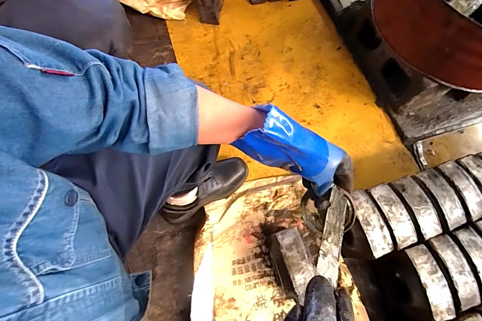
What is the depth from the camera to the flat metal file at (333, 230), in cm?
36.0
